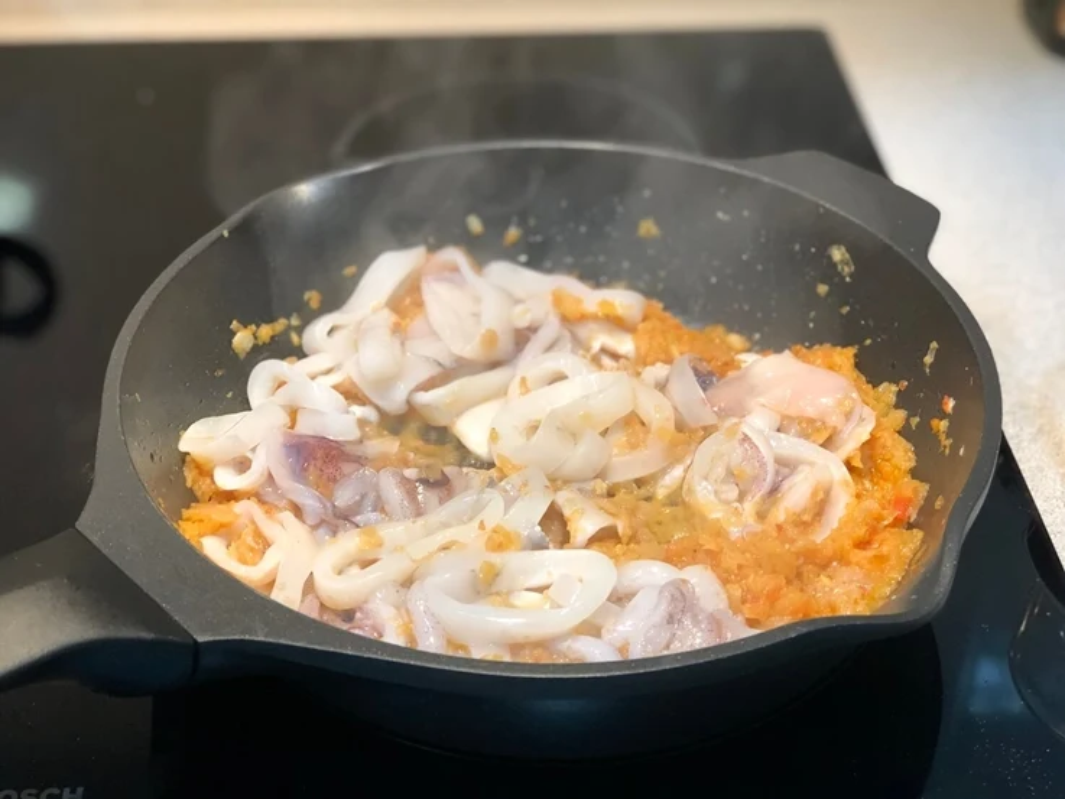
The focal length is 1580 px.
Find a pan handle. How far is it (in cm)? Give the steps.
Pixel: (854, 195)
Edges: (736, 161), (935, 230)
Span in the image = sqrt((935 - 736)^2 + (230 - 161)^2) = 211 px
Actual span: about 7.6 cm
Depth = focal length * actual span / span in the image = 1580 * 7.6 / 211 = 56.9 cm
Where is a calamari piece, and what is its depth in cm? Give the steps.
Pixel: (518, 577)
Edges: (431, 609), (614, 578)
Span in the image = sqrt((614 - 431)^2 + (609 - 578)^2) = 186 px
Actual span: about 5.6 cm
Depth = focal length * actual span / span in the image = 1580 * 5.6 / 186 = 47.6 cm
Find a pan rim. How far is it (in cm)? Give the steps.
Pixel: (622, 666)
Edges: (109, 385), (983, 493)
Span in the image = sqrt((983 - 109)^2 + (493 - 385)^2) = 881 px
Actual span: about 23.9 cm
Depth = focal length * actual span / span in the image = 1580 * 23.9 / 881 = 42.9 cm
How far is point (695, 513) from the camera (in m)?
0.524
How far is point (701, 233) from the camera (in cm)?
61.8
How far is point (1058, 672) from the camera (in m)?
0.486
